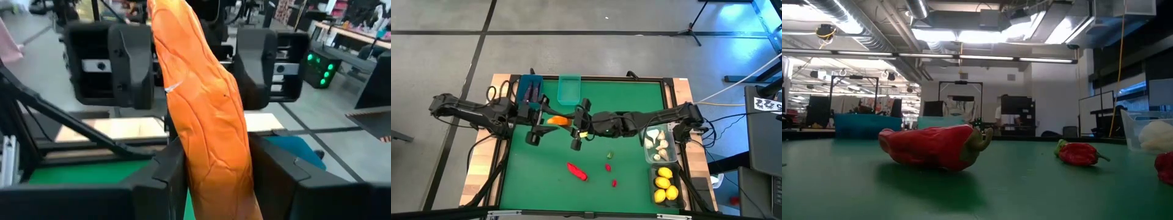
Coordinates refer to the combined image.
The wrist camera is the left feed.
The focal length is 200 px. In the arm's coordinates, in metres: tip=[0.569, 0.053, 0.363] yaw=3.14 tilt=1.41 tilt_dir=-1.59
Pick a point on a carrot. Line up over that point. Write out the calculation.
Carrot: pixel (208, 123)
Going straight down, the gripper lands at: (213, 143)
Offset right in the picture ≈ -0.007 m
Offset up in the picture ≈ -0.015 m (as if seen from straight overhead; perspective puts the point's pixel above the landing spot)
Picture right, in the arm's axes = (cos(yaw), sin(yaw)) = (cos(3.14), sin(3.14)) = (-1.000, 0.002)
Picture up, in the arm's axes = (-sin(yaw), cos(yaw)) = (-0.002, -1.000)
Move = offset right * picture right + offset up * picture up = -0.007 * (-1.000, 0.002) + (-0.015) * (-0.002, -1.000) = (0.007, 0.015) m
Goal = tip + move = (0.569, 0.053) + (0.007, 0.015) = (0.576, 0.068) m
Distance to move = sqrt(0.007^2 + 0.015^2) = 0.017 m
Lined up to begin with (within 0.02 m)? 0.017 < 0.02, so yes
